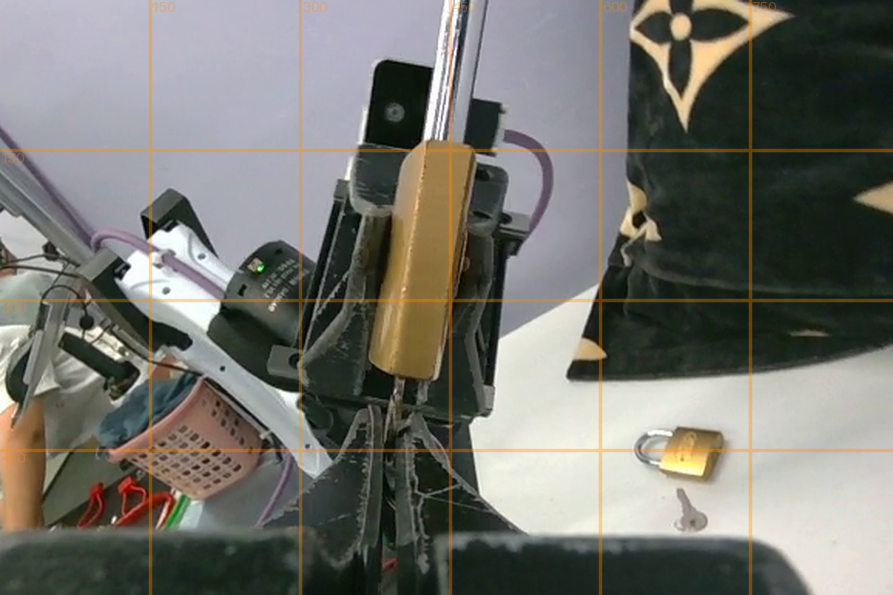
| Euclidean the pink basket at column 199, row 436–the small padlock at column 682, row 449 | 684 millimetres |
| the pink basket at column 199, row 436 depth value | 923 millimetres |
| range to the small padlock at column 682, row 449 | 525 millimetres |
